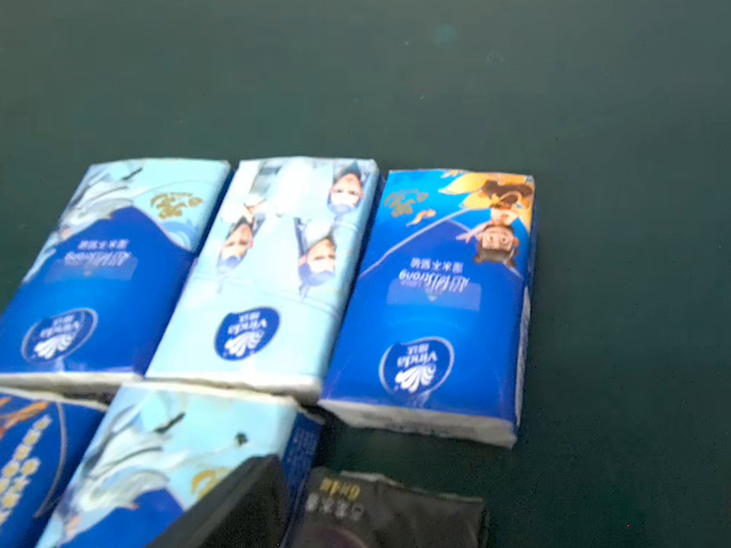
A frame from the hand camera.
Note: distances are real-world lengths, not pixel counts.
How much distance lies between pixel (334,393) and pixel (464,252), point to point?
About 0.055 metres apart.
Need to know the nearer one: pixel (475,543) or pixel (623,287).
Pixel (475,543) is in front.
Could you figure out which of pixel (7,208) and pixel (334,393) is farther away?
Pixel (7,208) sits farther back.
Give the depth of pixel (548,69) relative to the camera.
It's about 0.220 metres away.
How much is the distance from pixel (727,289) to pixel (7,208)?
Estimated: 0.292 metres.
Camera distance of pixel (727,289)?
It's 0.148 metres away.
